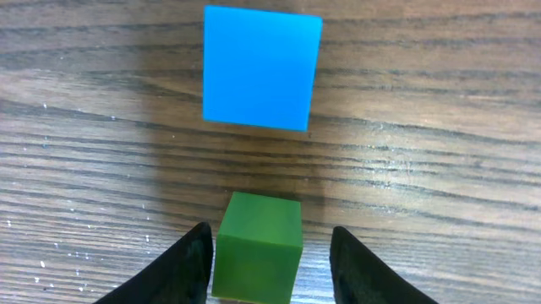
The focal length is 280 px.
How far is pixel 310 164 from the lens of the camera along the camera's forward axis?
9.9 cm

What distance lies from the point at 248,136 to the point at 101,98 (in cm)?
5.3

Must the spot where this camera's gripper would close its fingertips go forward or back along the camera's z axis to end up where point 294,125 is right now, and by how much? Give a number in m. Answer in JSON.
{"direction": "back", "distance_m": 0.032}

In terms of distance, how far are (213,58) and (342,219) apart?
75mm

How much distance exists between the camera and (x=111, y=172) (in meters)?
0.10

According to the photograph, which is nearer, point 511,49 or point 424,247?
point 511,49

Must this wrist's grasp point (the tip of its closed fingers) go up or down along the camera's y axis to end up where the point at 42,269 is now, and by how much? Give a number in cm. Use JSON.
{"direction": "down", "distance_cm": 2.2}

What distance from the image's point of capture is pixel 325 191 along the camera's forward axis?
102 mm

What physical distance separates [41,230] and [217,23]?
0.12m

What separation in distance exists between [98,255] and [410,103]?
5.44 inches

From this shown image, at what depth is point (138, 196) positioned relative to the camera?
10.8cm

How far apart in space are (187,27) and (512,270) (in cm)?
15.2

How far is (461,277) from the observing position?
0.369 ft

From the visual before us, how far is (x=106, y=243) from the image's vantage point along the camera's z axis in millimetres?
117

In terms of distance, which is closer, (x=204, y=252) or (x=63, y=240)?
(x=204, y=252)

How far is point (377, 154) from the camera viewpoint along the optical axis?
96 mm

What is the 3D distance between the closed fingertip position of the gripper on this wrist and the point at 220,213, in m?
0.02

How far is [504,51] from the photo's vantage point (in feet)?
0.27

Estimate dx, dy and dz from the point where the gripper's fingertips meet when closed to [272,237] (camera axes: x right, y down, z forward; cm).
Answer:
(0.1, -0.6, -1.8)

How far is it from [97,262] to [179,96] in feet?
0.28

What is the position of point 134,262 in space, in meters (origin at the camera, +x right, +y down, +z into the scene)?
(-0.059, 0.047, 0.120)

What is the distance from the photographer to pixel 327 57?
86 millimetres

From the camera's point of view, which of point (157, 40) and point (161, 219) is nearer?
point (157, 40)

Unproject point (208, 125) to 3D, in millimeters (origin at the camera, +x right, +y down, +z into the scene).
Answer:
(-21, -10, 96)

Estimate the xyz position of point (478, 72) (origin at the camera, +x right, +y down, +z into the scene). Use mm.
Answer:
(65, -26, 85)
